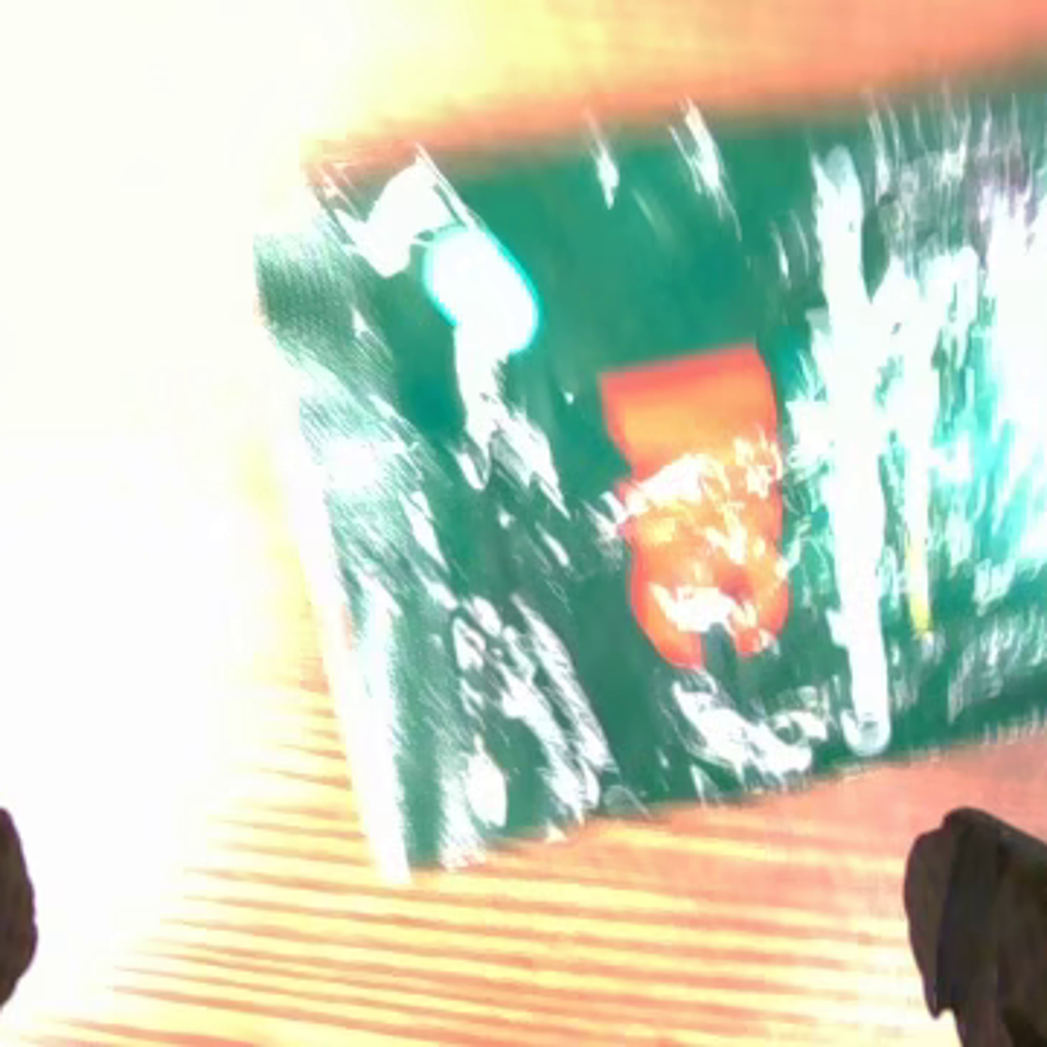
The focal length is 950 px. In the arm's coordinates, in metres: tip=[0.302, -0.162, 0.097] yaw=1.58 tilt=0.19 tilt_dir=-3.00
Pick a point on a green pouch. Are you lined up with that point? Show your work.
Green pouch: at (856, 426)
Where the gripper would land: (497, 572)
Error right in the picture: about 0.065 m
Error up in the picture: about 0.029 m
Picture right, in the arm's axes = (cos(yaw), sin(yaw)) = (cos(1.58), sin(1.58)) = (-0.009, 1.000)
Picture up, in the arm's axes = (-sin(yaw), cos(yaw)) = (-1.000, -0.009)
Move = error right * picture right + error up * picture up = 0.065 * (-0.009, 1.000) + 0.029 * (-1.000, -0.009) = (-0.030, 0.065) m
Target = tip + move = (0.302, -0.162) + (-0.030, 0.065) = (0.272, -0.097) m
Length of the move = sqrt((-0.030)^2 + 0.065^2) = 0.072 m
Lined up (within 0.02 m)? 0.072 >= 0.02, so no
